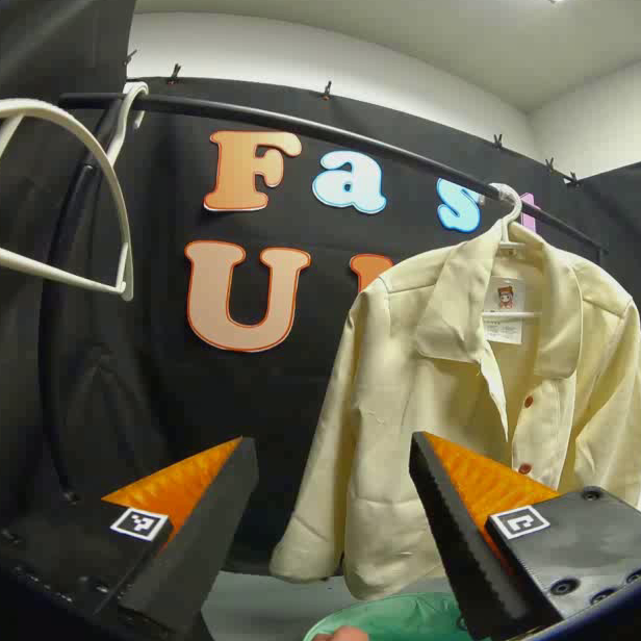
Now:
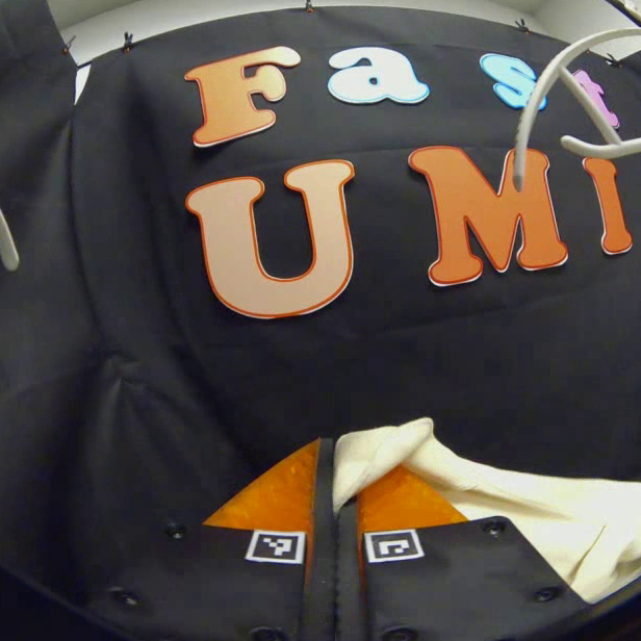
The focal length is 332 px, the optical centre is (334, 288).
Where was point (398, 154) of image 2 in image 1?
[344, 254]
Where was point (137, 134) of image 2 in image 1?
[161, 177]
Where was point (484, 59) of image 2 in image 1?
[440, 181]
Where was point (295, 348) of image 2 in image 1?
[233, 373]
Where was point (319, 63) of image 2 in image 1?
[314, 159]
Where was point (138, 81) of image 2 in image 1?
[173, 126]
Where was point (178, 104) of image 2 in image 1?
[199, 160]
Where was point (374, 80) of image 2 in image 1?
[348, 186]
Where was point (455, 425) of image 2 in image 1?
hidden
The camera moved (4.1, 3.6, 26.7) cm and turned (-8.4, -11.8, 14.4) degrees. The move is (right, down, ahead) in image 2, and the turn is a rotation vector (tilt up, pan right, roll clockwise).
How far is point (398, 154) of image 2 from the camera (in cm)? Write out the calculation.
Match in image 1: (344, 254)
Lens distortion: too large to triangulate
Estimated depth ≈ 60.9 cm
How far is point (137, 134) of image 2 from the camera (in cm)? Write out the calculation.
Match in image 1: (161, 177)
Lens distortion: too large to triangulate
Estimated depth ≈ 61.8 cm
